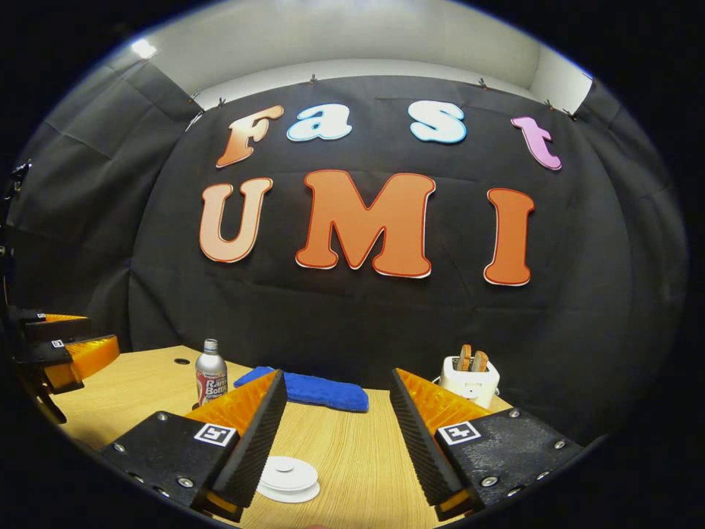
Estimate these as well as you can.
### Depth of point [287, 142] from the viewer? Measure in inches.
27.2 in

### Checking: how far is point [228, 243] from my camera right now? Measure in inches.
26.8 in

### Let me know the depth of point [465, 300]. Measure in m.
0.553 m

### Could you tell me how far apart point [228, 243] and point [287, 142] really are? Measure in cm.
44.3 cm

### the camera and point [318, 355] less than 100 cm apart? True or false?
True

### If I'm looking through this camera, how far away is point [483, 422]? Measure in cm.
6.5 cm

